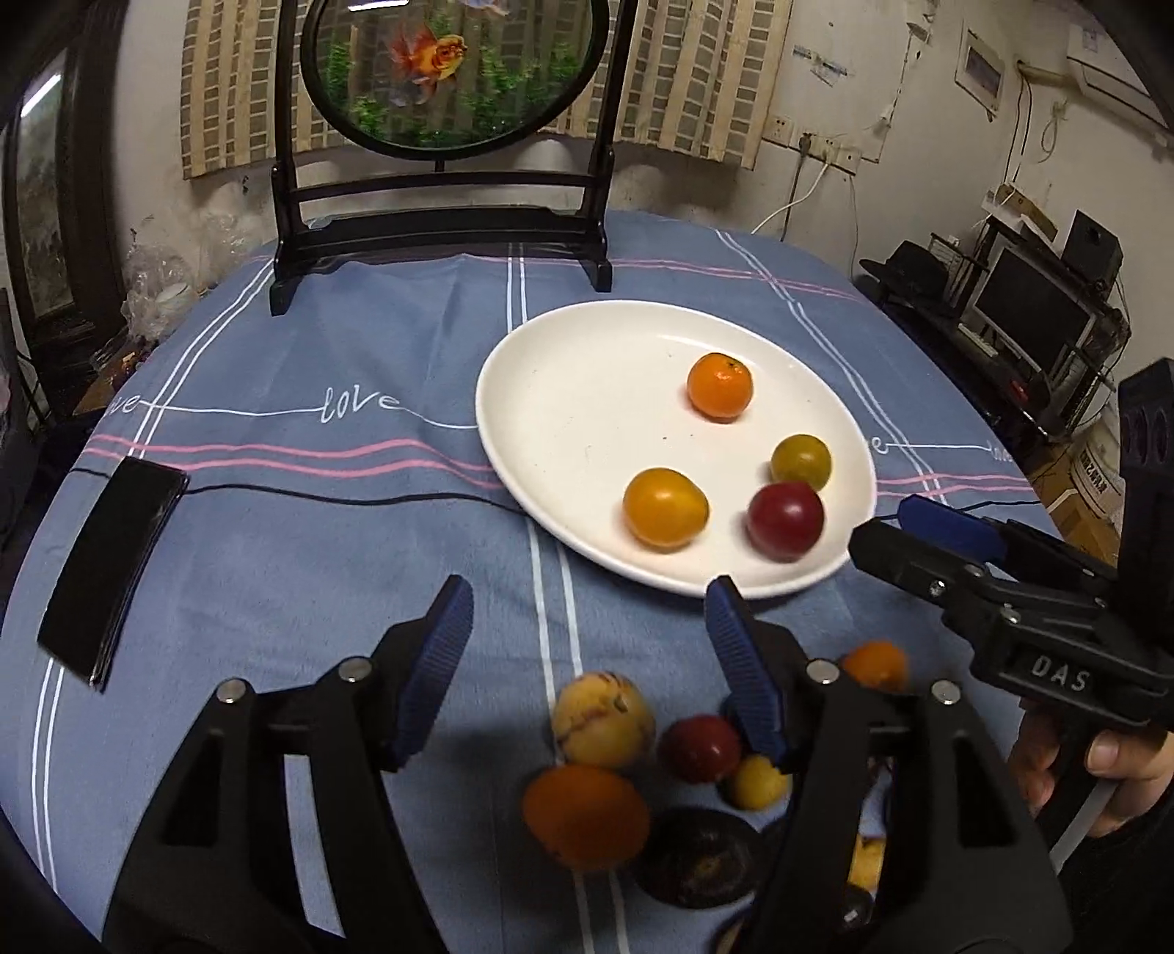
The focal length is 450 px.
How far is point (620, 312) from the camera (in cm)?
33.8
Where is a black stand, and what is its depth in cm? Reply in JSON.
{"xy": [441, 242], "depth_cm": 42.3}
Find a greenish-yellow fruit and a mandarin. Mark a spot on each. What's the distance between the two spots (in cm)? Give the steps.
Greenish-yellow fruit: pixel (800, 461), depth ≈ 23.9 cm
Mandarin: pixel (720, 385), depth ≈ 28.1 cm
Gap in the image plane ≈ 6.1 cm
Depth gap = 28.1 - 23.9 = 4.2 cm
Straight-line distance = √(gap in the image plane² + depth gap²) = √(6.1² + 4.2²) = 7.4 cm
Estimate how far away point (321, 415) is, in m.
0.26
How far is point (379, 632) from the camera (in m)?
0.18
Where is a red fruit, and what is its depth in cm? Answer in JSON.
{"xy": [784, 519], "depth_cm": 20.2}
